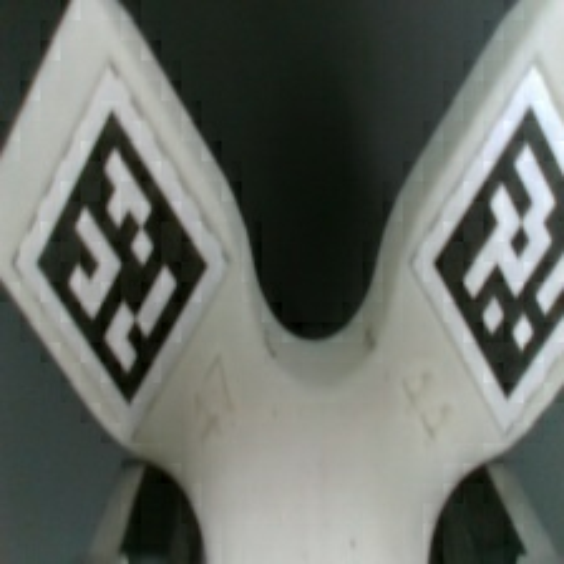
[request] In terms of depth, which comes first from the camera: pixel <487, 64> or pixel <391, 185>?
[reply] Pixel <487, 64>
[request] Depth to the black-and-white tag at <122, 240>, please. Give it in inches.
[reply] ~2.5 in
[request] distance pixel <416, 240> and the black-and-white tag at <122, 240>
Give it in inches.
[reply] ~1.8 in
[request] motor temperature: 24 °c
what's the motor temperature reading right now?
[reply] 24 °c
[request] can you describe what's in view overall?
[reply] a pale, off-white part fills the lower middle and splits into two prongs that reach up to the left and right, with a rounded gap between them. each prong has a black-and-white patterned marker turned like a diamond, plus faint markings below it. the background is plain dark grey, and the image is a bit blurry.
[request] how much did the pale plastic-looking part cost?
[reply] can't tell from the photo
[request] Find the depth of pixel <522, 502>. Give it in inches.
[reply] ~2.8 in
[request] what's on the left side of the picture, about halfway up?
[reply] a square black-and-white marker
